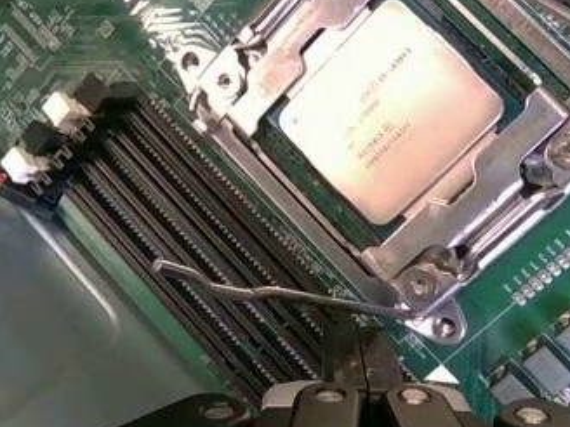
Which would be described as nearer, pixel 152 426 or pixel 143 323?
pixel 152 426

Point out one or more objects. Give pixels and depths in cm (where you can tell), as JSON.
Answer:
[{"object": "thin wire lever", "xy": [259, 287]}, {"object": "cpu", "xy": [391, 117], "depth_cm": 15.9}]

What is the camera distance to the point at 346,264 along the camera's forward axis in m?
0.175

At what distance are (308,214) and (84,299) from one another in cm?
6.8

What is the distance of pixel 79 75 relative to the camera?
193 mm

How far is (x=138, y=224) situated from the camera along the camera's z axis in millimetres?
193

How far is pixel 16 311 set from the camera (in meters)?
0.172

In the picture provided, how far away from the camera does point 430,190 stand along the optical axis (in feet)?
0.525

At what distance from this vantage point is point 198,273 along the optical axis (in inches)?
7.46

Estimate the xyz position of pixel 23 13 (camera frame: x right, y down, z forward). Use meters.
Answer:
(-0.075, -0.058, 0.195)

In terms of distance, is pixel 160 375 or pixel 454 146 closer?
pixel 454 146

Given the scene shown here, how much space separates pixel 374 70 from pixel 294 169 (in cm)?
3.3

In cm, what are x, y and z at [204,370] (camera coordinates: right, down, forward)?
(-2.3, 4.4, 19.6)

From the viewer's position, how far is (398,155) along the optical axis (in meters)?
0.160

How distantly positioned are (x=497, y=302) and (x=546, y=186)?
3.2 centimetres

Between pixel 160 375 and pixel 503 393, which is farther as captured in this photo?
pixel 160 375

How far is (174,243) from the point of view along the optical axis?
0.621 feet

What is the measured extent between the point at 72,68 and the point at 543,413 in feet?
0.497
